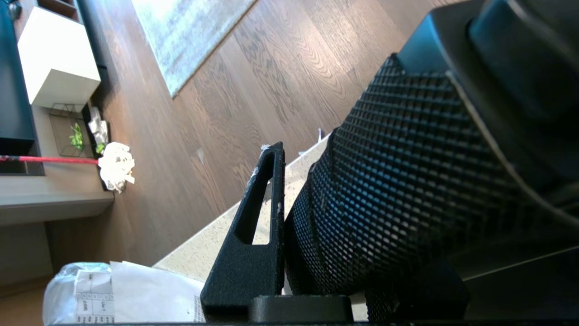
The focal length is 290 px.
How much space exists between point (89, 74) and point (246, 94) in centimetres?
136.6

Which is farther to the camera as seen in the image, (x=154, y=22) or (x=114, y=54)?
(x=114, y=54)

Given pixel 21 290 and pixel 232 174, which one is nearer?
pixel 232 174

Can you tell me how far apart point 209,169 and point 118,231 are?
1.073 metres

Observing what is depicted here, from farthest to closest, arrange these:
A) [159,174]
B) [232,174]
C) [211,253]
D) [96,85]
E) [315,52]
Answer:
[96,85] > [159,174] > [232,174] > [315,52] > [211,253]

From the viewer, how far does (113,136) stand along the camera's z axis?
2233 millimetres

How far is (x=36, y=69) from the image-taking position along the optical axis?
6.421 ft

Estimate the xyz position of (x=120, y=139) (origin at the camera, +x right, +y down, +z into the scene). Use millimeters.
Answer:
(-1258, -187, 2179)

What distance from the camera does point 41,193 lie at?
1.816m

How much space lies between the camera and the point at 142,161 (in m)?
2.021

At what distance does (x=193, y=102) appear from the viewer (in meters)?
1.758

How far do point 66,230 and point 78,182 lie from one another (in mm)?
950

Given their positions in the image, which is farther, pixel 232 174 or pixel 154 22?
pixel 154 22

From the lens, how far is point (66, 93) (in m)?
2.106

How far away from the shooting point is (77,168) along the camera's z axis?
2.093 m

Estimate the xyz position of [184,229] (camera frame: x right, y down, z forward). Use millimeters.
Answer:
(-631, 401, 1780)

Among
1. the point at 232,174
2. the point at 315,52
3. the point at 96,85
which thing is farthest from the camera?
the point at 96,85

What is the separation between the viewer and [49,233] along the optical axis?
281.7cm

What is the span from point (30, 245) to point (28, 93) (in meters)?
1.273

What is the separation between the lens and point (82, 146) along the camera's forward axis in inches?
87.12

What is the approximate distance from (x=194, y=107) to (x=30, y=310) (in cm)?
204.4

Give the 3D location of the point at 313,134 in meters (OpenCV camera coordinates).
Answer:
(0.118, -0.140, 1.334)

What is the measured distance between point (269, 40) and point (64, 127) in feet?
5.871
